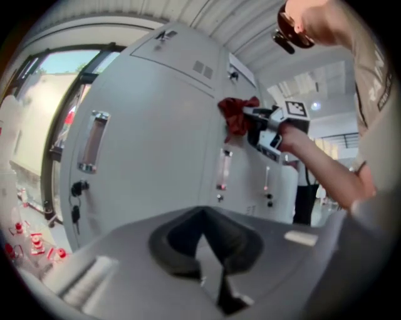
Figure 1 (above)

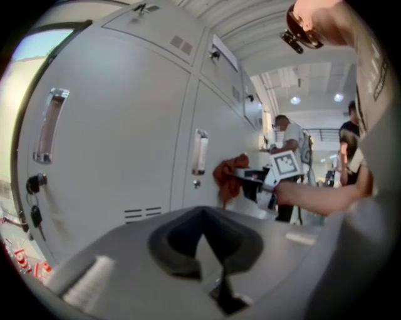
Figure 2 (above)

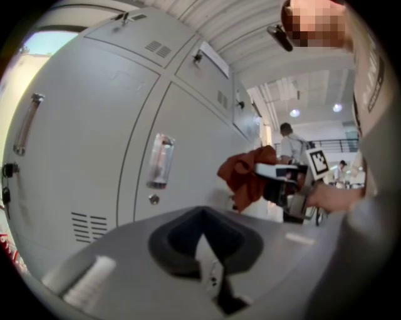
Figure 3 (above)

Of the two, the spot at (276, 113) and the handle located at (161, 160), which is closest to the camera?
The nearer one is the handle located at (161, 160).
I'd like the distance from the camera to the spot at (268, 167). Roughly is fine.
Its depth is about 18 centimeters.
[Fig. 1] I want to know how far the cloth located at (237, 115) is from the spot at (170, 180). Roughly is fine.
Looks like 25 centimeters.
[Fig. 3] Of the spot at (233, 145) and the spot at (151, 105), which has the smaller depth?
The nearer one is the spot at (151, 105).
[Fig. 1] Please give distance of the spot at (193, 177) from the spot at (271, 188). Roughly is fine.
That's roughly 47 centimeters.
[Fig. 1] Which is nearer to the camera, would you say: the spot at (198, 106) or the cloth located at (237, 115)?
The spot at (198, 106) is closer.
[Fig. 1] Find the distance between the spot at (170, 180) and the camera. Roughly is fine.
Approximately 18 centimeters.
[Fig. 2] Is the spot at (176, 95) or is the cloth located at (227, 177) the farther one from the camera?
Probably the cloth located at (227, 177).
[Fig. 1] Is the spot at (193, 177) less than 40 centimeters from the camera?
Yep.
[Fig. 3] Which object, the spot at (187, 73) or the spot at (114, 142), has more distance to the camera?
The spot at (187, 73) is deeper.
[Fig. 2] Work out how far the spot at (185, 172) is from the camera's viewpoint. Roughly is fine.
Depth: 20 centimeters.
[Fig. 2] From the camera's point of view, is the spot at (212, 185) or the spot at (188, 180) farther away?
I think the spot at (212, 185).
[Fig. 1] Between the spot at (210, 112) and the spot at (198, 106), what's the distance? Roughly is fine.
About 4 centimeters, straight-line.
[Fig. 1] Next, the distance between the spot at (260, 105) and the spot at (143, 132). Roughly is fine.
roughly 56 centimeters
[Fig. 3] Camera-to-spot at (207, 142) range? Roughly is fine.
28 centimeters.
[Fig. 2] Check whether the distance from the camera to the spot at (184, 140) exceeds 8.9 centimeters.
Yep.
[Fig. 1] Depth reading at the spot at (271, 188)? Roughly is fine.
Looks like 43 centimeters.
